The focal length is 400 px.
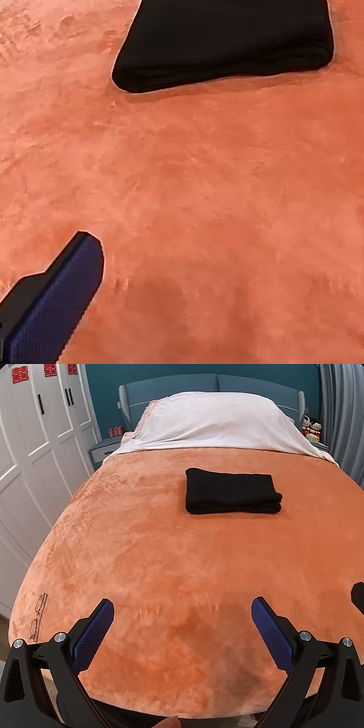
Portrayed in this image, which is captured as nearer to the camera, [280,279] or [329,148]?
[280,279]

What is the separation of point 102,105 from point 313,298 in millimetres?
395

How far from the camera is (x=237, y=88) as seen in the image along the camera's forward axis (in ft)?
1.68

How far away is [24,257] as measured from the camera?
432mm

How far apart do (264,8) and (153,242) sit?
14.58 inches

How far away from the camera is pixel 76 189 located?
0.48 metres

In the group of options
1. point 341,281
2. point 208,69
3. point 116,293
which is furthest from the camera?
point 208,69

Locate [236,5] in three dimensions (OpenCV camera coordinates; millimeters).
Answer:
(77, -268, 563)

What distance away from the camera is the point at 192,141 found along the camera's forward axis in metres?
0.48

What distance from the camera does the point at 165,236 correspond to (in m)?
0.40

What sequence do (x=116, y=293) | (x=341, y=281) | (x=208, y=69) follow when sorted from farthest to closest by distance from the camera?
(x=208, y=69) → (x=116, y=293) → (x=341, y=281)

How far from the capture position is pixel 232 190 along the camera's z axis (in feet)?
1.36

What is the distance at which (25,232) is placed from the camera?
1.490ft

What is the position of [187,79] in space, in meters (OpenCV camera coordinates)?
(0.005, -0.140, 0.539)

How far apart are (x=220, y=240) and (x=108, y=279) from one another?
11.7 cm

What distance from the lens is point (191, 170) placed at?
44.8 cm

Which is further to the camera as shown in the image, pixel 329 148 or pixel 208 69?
pixel 208 69

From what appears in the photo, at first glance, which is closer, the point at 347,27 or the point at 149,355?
the point at 149,355

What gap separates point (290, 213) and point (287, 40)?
0.789 feet

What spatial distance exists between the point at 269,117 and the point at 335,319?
0.26m

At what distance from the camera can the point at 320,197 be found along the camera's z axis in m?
0.38

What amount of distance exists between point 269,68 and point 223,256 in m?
0.27

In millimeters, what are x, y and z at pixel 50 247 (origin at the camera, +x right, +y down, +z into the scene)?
(-149, 76, 432)
